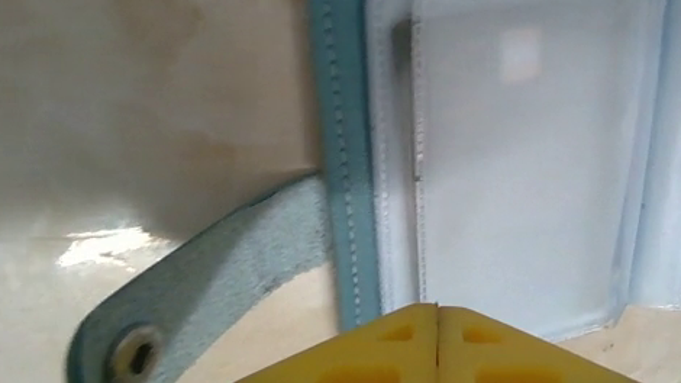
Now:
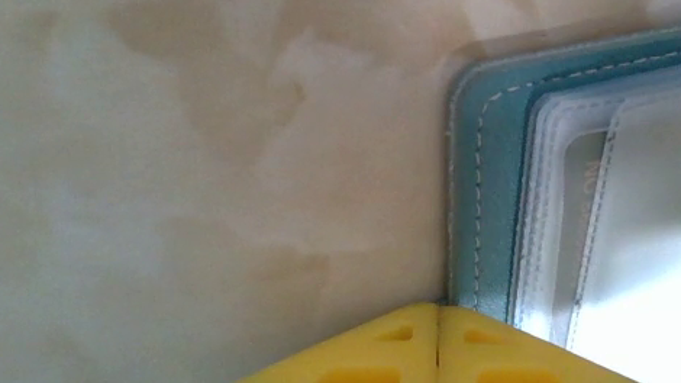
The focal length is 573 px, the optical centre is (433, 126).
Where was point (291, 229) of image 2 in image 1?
[203, 119]
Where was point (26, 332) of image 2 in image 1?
[19, 176]
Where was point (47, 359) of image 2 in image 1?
[33, 199]
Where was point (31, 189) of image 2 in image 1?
[20, 70]
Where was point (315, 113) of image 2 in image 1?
[211, 30]
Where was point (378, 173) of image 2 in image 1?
[266, 80]
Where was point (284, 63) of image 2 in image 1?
out of view
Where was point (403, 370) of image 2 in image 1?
on the gripper
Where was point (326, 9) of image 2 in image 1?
out of view
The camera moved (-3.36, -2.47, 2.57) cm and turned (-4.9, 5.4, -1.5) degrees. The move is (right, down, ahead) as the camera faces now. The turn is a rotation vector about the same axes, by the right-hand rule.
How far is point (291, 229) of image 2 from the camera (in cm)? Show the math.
Same point in image 1: (203, 119)
Lens distortion: small
Corrected for the turn = (203, 119) rotated by (4.9, -5.4, 1.5) degrees = (137, 61)
Shift in y = 61 − 229 = -168 px
Pixels from centre = 61 − 126 = -65 px
Depth = (focal length × move down − pixels from centre × move ahead) / shift = (573 × (-2.47) − (-65) × 2.57) / (-168) = (-1415.31 − (-167.05)) / (-168) = -1248.26 / (-168) = 7.4 cm
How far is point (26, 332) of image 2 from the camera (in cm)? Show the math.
Same point in image 1: (19, 176)
Lens distortion: small
Corrected for the turn = (19, 176) rotated by (4.9, -5.4, 1.5) degrees = (-69, 116)
Shift in y = 116 − 332 = -216 px
Pixels from centre = 116 − 126 = -10 px
Depth = (focal length × move down − pixels from centre × move ahead) / shift = (573 × (-2.47) − (-10) × 2.57) / (-216) = (-1415.31 − (-25.7)) / (-216) = -1389.61 / (-216) = 6.4 cm
